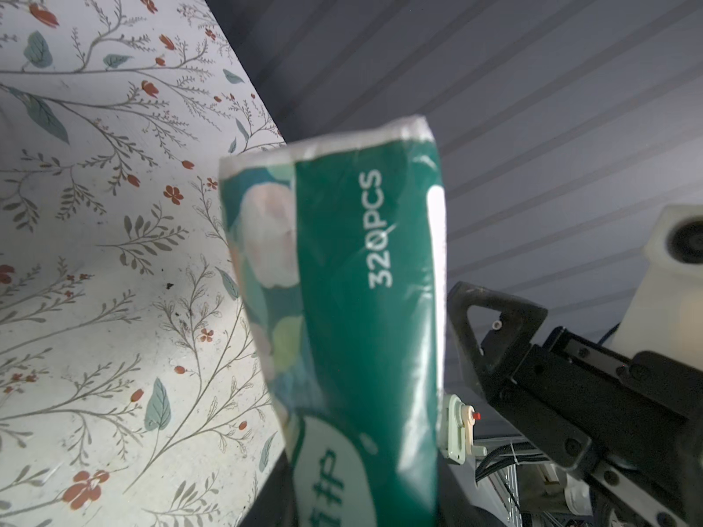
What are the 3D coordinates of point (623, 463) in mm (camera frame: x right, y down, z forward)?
(124, 85, 131)

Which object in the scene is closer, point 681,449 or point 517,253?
point 681,449

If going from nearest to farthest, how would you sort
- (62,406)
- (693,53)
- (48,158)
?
(62,406)
(48,158)
(693,53)

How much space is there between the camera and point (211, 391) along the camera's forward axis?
248 millimetres

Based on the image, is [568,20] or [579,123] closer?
[568,20]

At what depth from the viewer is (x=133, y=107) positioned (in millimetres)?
271

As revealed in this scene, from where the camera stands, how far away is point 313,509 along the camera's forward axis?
58mm

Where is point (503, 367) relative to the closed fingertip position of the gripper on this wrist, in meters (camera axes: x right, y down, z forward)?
(0.089, 0.008, 0.080)

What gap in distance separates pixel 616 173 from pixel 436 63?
0.827 feet

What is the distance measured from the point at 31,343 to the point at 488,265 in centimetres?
48.7

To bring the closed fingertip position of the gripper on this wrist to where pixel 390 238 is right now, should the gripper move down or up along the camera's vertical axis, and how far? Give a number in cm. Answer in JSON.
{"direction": "up", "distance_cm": 5.4}

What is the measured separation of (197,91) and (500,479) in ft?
3.086

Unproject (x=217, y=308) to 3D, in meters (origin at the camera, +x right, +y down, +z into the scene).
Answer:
(-0.123, 0.039, 0.276)

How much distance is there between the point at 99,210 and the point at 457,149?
389 millimetres

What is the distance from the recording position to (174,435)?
21.9 cm

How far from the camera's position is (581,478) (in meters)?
0.137

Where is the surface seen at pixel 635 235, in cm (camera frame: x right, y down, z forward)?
(36.4, -3.3, 36.7)

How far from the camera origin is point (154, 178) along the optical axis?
0.874 ft

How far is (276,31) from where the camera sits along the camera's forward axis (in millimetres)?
420

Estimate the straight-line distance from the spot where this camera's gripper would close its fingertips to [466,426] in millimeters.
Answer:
429

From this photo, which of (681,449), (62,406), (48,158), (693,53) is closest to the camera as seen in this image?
(681,449)

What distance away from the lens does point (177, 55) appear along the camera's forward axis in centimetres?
33.0

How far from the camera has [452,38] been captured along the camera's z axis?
349 millimetres

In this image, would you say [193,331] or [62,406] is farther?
[193,331]

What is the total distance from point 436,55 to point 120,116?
34.4 cm

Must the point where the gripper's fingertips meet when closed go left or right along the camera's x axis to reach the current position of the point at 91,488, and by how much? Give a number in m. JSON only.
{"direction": "left", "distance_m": 0.155}
